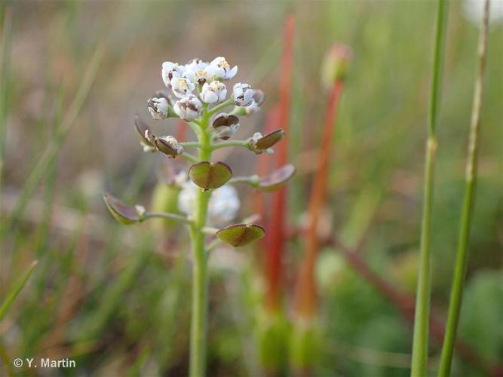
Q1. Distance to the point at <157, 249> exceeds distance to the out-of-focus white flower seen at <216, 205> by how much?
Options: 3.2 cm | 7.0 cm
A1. 3.2 cm

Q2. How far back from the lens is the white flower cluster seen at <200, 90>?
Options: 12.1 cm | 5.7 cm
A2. 5.7 cm

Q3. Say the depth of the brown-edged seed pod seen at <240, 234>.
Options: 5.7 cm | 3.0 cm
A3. 5.7 cm

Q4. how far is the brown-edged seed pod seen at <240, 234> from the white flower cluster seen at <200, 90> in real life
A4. 1.0 cm

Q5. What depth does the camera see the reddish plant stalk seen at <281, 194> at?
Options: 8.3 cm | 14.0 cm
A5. 8.3 cm

